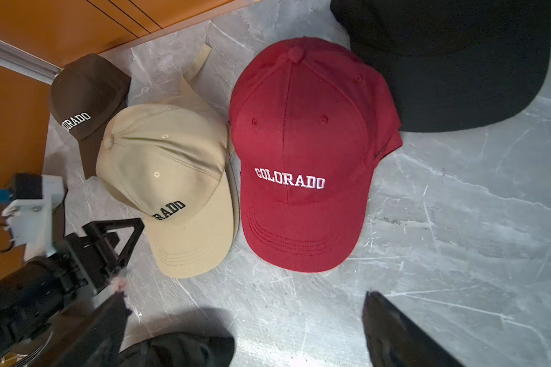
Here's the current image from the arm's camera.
Query: Imagine sliding the red cap near (x=315, y=121) to where the beige cap near (x=162, y=159) is: how far left/right, up/down and forward/back does it go, by the camera's axes?
Result: left by 17.3 centimetres, then down by 3.0 centimetres, then forward by 9.1 centimetres
Query: Thinking about the brown cap near (x=91, y=85), would the red cap near (x=315, y=121) need to go farther away from the camera or closer to the camera to end up in the same spot?
Result: farther
Query: To put the red cap near (x=315, y=121) where the brown cap near (x=91, y=85) is, should it go right or left in the photo?
Result: left
Query: The beige cap near (x=162, y=159) remains still. In the picture, must the brown cap near (x=91, y=85) travel down or up to get to it?
Result: down
Query: Quick one: the red cap near (x=315, y=121) wider than 10 centimetres? Yes or no?
Result: yes
